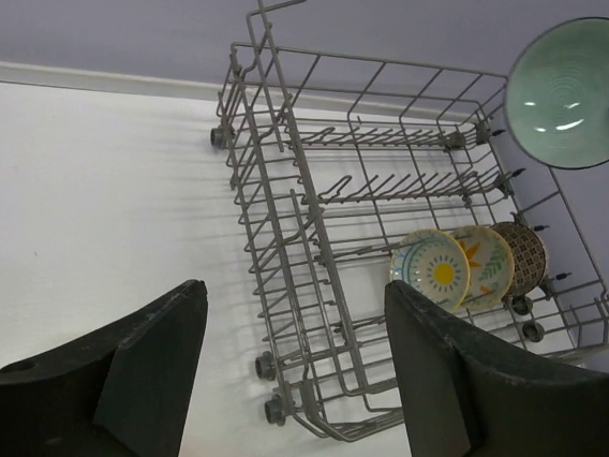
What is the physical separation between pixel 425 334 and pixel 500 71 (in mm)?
838

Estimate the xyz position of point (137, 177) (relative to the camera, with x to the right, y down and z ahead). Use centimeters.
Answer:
(-22.3, -6.8, 56.6)

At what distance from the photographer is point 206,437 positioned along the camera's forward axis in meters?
0.466

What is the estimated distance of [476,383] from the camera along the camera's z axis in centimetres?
6.6

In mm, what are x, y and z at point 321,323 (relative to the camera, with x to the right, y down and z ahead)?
(23, 128, 562)

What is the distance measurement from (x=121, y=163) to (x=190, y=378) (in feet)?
1.656

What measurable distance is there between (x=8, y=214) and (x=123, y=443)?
51.4 cm

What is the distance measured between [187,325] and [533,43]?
33.7 cm

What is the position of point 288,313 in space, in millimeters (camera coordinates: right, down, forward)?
(-21, 115, 562)

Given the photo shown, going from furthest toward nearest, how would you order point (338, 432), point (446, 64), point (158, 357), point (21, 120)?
point (446, 64), point (21, 120), point (338, 432), point (158, 357)

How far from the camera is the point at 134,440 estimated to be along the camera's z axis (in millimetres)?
88

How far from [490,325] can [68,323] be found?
0.595 metres

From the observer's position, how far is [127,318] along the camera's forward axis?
10.3 cm

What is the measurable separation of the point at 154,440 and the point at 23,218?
19.54 inches

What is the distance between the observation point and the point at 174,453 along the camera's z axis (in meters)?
0.113

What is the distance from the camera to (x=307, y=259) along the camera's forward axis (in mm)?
537

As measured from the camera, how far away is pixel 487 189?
2.487ft

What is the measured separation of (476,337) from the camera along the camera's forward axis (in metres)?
0.090

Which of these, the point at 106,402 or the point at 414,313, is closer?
the point at 106,402

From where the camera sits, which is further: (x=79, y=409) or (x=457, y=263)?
(x=457, y=263)

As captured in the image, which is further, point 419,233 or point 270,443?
point 419,233

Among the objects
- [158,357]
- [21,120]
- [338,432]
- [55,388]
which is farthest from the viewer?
[21,120]

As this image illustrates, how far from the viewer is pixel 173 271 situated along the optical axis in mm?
532
